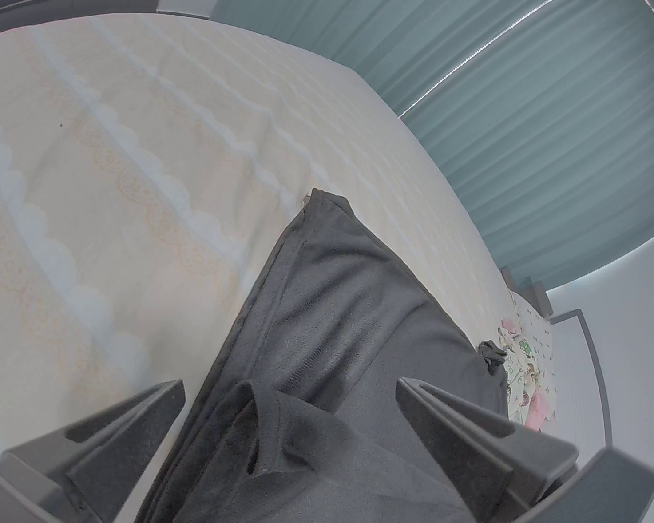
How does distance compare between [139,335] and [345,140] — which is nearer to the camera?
[139,335]

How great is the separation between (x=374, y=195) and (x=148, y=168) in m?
0.267

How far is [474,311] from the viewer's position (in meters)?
0.461

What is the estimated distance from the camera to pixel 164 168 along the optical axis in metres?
0.118

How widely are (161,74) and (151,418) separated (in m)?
0.270

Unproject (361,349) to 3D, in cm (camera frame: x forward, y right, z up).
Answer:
(16.3, 2.6, -6.3)

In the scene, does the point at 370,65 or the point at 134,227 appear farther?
the point at 370,65

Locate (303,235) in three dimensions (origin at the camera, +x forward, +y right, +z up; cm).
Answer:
(17.1, -1.7, 2.0)

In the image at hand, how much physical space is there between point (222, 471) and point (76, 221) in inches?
5.38

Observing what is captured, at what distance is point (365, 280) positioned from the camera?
0.204 metres

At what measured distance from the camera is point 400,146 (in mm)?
622

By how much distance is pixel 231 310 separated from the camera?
0.382 feet

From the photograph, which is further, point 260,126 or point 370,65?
point 370,65

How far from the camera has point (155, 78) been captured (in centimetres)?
14.1

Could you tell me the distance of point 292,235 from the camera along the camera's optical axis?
0.548 feet

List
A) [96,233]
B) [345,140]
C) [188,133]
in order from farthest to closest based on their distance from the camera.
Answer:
[345,140] → [188,133] → [96,233]

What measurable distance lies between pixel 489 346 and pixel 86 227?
0.590 metres

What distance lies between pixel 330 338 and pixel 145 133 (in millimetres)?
191

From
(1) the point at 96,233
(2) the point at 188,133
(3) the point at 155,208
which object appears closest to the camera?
(1) the point at 96,233

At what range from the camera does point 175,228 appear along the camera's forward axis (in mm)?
111

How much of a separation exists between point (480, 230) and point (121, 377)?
190.7 centimetres

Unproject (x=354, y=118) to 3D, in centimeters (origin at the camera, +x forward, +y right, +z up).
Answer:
(44.9, 6.7, 30.0)

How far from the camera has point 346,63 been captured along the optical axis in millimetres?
1230
